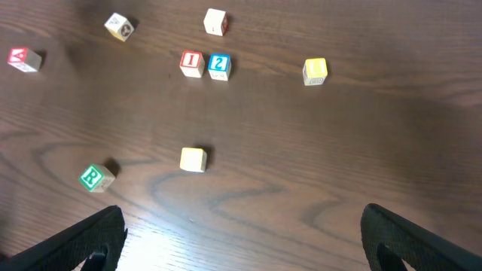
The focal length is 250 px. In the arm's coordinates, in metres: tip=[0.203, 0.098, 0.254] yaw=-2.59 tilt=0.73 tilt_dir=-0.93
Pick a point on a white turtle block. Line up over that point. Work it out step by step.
White turtle block: at (117, 25)
Going straight down, the gripper lands at: (254, 214)
Offset right in the image ≈ -0.233 m
Offset up in the image ≈ 0.310 m
Image right, in the arm's axes = (cos(yaw), sin(yaw)) = (cos(-2.59), sin(-2.59)) = (-0.852, -0.524)
Image up, in the arm's axes = (-sin(yaw), cos(yaw)) = (0.524, -0.852)
Move = offset right × image right + offset up × image up = -0.233 × (-0.852, -0.524) + 0.310 × (0.524, -0.852) = (0.361, -0.142) m
Goal = tip + move = (0.203, 0.098) + (0.361, -0.142) = (0.564, -0.044) m
Length of the move = √(0.361² + (-0.142)²) = 0.388 m
Lined up already (within 0.02 m)? 0.388 ≥ 0.02, so no
